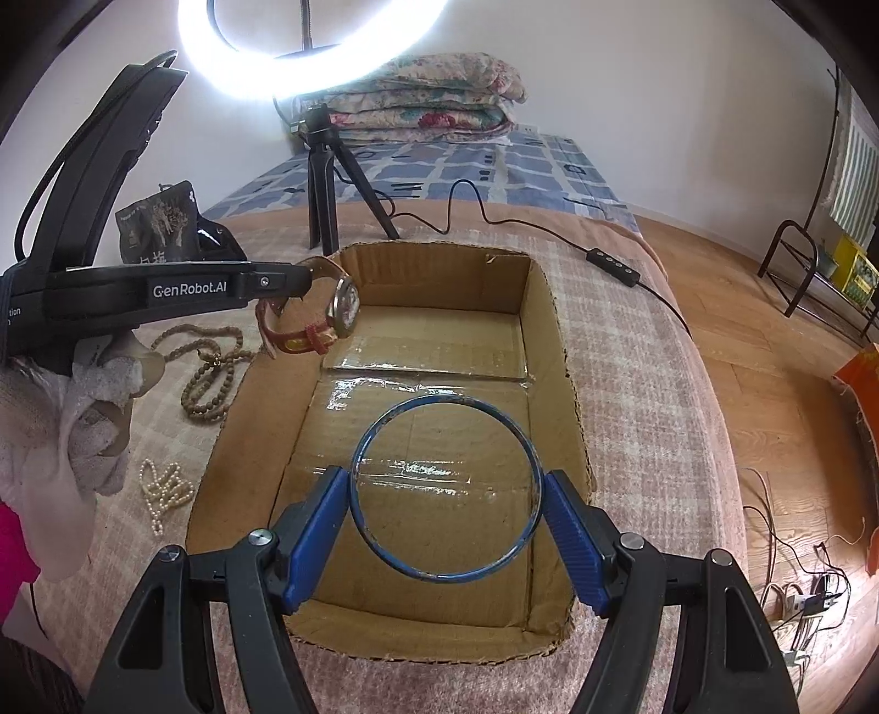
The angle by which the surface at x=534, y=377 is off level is 78°.
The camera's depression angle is 46°.
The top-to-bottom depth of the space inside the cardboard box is 6 centimeters.
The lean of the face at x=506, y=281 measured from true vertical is 3°.
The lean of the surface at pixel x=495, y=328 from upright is 89°.
